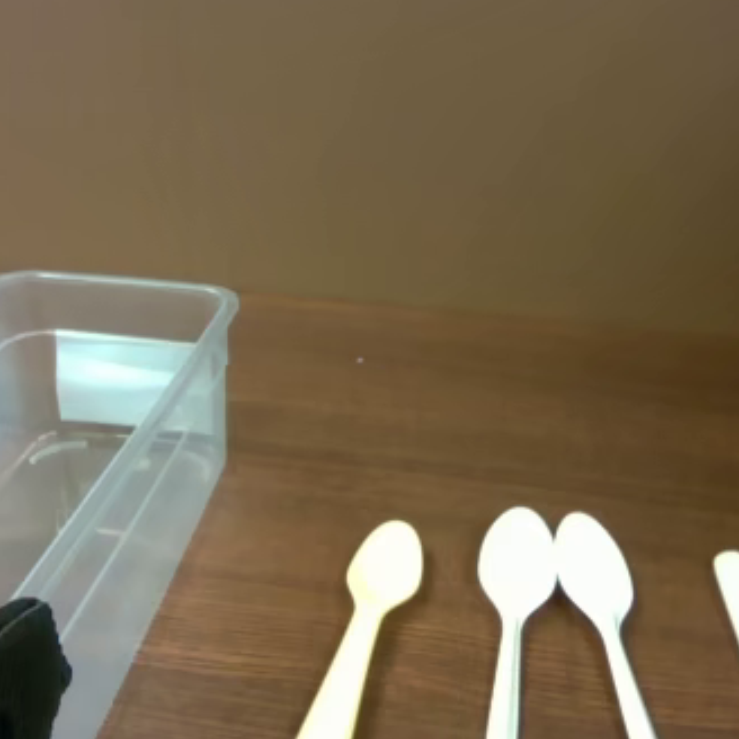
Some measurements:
[INFO] the yellow spoon @ (x=384, y=575) offset from the gripper tips along pointing direction: 19.5 centimeters.
[INFO] L/R offset from the fingertips to the yellow spoon @ (x=384, y=575): 1.5 centimeters left.
